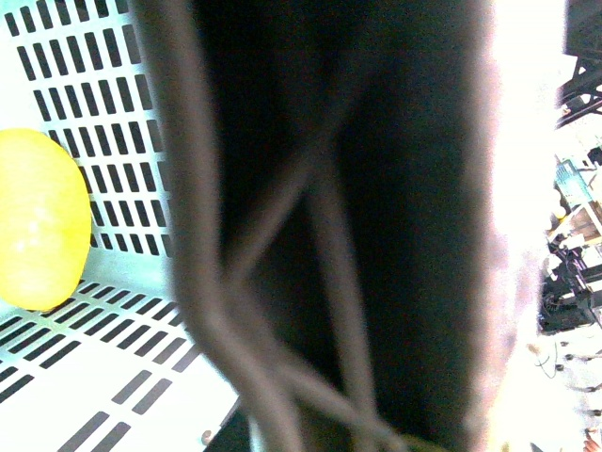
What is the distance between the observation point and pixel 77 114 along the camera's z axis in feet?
0.843

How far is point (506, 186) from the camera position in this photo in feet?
0.278

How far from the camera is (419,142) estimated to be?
0.262ft

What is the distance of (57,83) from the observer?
9.93 inches

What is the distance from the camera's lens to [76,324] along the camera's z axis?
24.4 centimetres

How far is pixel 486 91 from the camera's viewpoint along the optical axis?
76 millimetres
